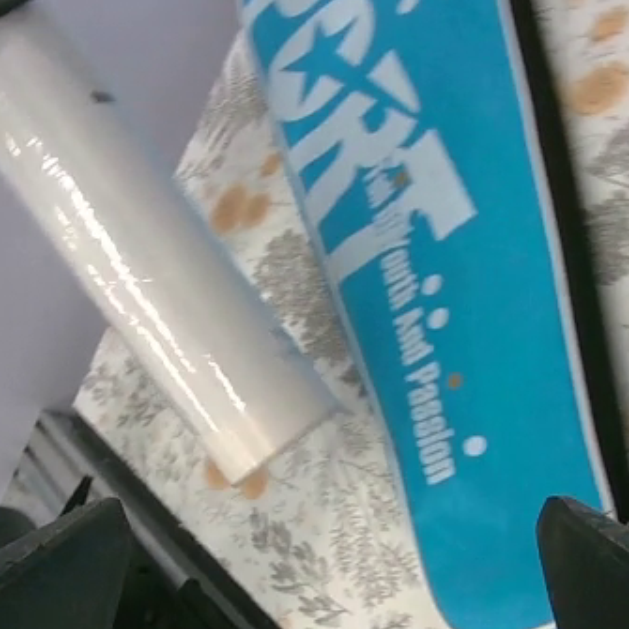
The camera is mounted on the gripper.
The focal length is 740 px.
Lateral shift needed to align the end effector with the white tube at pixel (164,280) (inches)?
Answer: left: 2.9
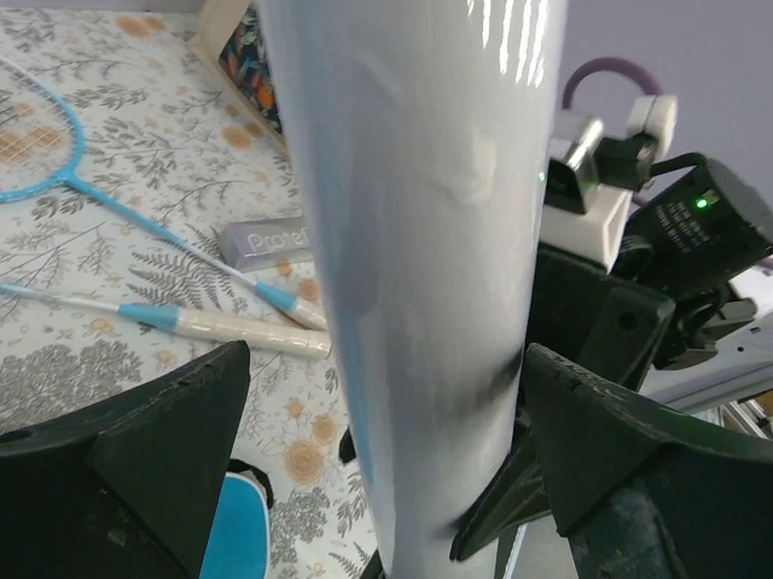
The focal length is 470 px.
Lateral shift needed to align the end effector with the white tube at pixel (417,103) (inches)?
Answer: right: 0.3
